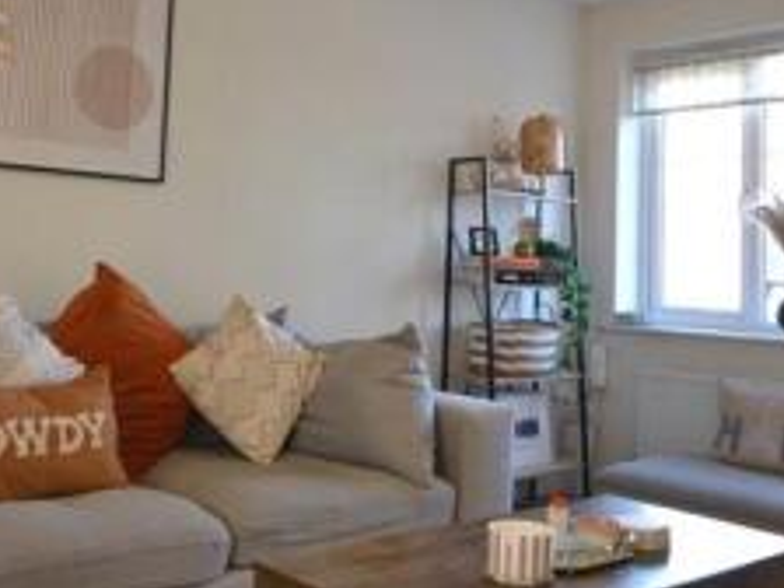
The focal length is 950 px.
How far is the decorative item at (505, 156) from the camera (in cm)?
424.1
